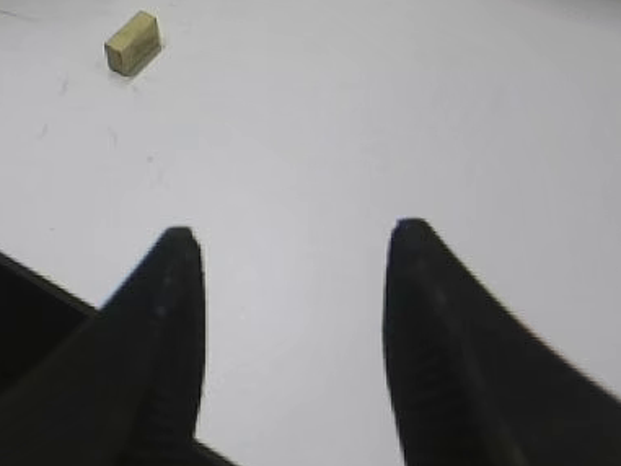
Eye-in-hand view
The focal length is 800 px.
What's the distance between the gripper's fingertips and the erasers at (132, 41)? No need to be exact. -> 33 cm
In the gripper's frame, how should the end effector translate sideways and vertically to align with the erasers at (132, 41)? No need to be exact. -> 8 cm to the left / 7 cm down
